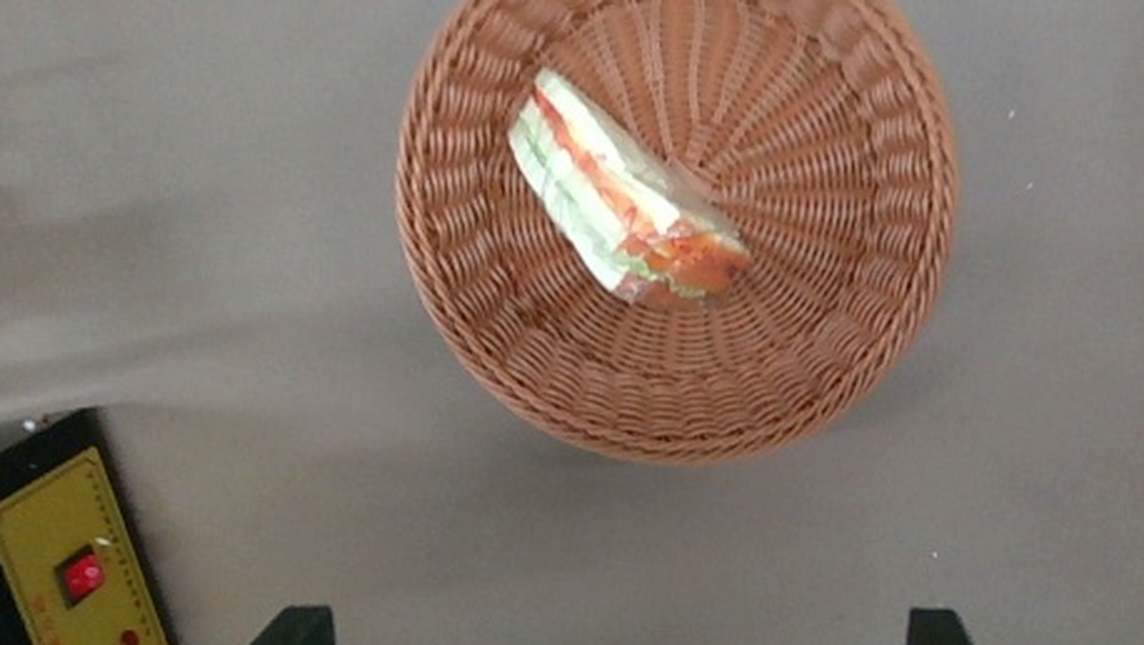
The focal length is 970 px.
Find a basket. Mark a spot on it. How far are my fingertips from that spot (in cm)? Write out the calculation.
Where the fingertips would meet: at (629, 623), depth ≈ 16.3 cm
Basket: at (833, 338), depth ≈ 54.9 cm
Forward = object depth - fingertip depth = 54.9 - 16.3 = 38.6 cm
Right of the fingertips ≈ 8.7 cm
Down from the fingertips ≈ -3.8 cm
Total distance = sqrt(forward^2 + right^2 + down^2) = sqrt(38.6^2 + 8.7^2 + (-3.8)^2) = 39.8 cm
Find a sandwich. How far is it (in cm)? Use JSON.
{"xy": [628, 188], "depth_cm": 44.8}
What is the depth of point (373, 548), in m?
0.614
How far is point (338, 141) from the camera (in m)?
0.554
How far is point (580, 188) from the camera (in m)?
0.463
